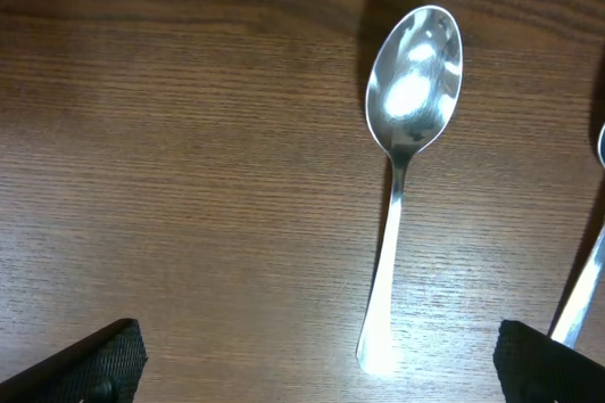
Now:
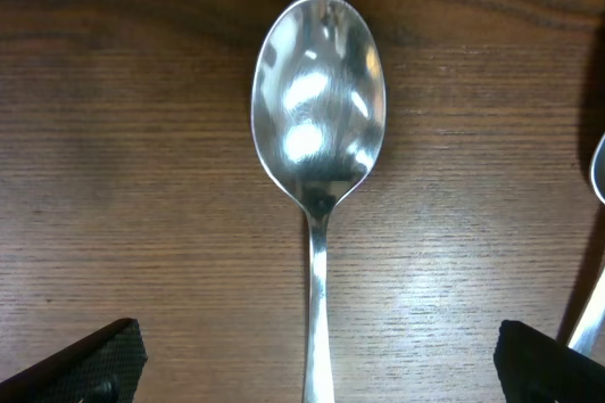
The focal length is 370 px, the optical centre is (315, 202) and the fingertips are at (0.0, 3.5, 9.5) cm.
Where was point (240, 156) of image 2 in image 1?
[349, 116]
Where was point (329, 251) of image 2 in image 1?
[403, 193]
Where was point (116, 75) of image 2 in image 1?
[273, 52]
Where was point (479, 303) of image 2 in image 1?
[509, 246]
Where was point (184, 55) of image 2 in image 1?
[321, 41]
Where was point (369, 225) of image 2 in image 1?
[433, 176]
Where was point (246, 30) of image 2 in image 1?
[365, 27]
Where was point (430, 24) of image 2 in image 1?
[491, 32]
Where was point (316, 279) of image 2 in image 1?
[393, 212]
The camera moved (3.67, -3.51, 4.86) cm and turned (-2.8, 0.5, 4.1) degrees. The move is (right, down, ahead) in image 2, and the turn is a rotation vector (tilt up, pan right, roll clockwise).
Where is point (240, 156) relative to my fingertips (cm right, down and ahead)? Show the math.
In image 1: (349, 116)
Lens distortion: small
Corrected for the turn = (349, 116) rotated by (2.8, -0.5, -4.1) degrees = (339, 95)
Disparity in x = 339 - 240 = 99 px
Pixels from centre = 339 - 315 = 24 px
Depth = (focal length × move right - pixels from centre × move ahead) / disparity = (370 × 3.67 - 24 × 4.86) / 99 = (1357.9 - 116.64) / 99 = 1241.26 / 99 = 12.5 cm
Right of the camera = (x - centre x) × depth / focal length = (240 - 315) × 12.5 / 370 = -2.5 cm
Down from the camera = (y - centre y) × depth / focal length = (156 - 202) × 12.5 / 370 = -1.6 cm
Offset = (right, down, depth) - fingertips = (-2.5, -1.6, 12.5) - (0.0, 3.5, 9.5) = (-2.5, -5.1, 3.0) cm
Between the fingers? no
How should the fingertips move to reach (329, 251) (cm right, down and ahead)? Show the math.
In image 1: (403, 193)
Lens distortion: small
Corrected for the turn = (403, 193) rotated by (2.8, -0.5, -4.1) degrees = (398, 169)
Disparity in y = 169 - 251 = -82 px
Pixels from centre = 169 - 202 = -33 px
Depth = (focal length × move down - pixels from centre × move ahead) / disparity = (370 × (-3.51) - (-33) × 4.86) / (-82) = (-1298.7 - (-160.38)) / (-82) = -1138.32 / (-82) = 13.9 cm
Right of the camera = (x - centre x) × depth / focal length = (329 - 315) × 13.9 / 370 = 0.5 cm
Down from the camera = (y - centre y) × depth / focal length = (251 - 202) × 13.9 / 370 = 1.8 cm
Offset = (right, down, depth) - fingertips = (0.5, 1.8, 13.9) - (0.0, 3.5, 9.5) = (0.5, -1.7, 4.4) cm
Between the fingers? no
